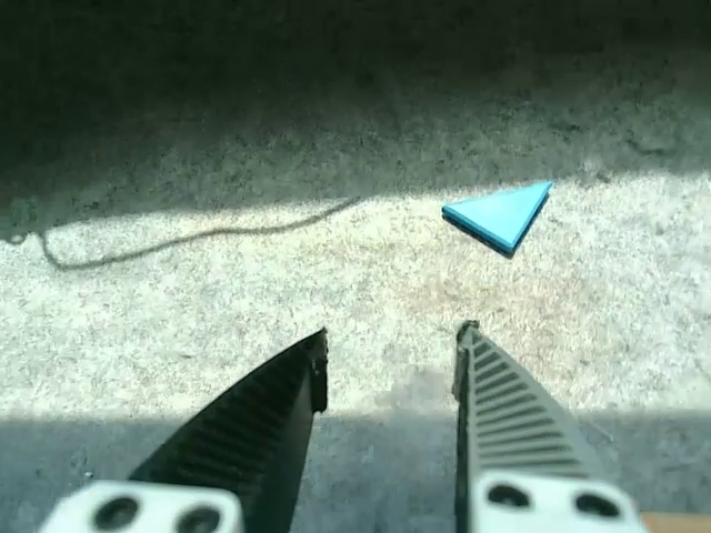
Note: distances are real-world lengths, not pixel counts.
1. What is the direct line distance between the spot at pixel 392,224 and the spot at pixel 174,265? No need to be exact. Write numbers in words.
Ten centimetres.
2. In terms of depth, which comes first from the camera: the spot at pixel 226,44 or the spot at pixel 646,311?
The spot at pixel 646,311.
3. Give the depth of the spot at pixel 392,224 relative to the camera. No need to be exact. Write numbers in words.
Twenty-two centimetres.
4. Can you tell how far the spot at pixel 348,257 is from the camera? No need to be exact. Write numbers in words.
Twenty-two centimetres.
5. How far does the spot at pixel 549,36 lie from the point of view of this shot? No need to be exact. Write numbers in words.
Twenty-three centimetres.
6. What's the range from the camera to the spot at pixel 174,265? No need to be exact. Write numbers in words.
Twenty-three centimetres.
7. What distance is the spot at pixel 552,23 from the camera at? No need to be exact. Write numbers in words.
Twenty-three centimetres.
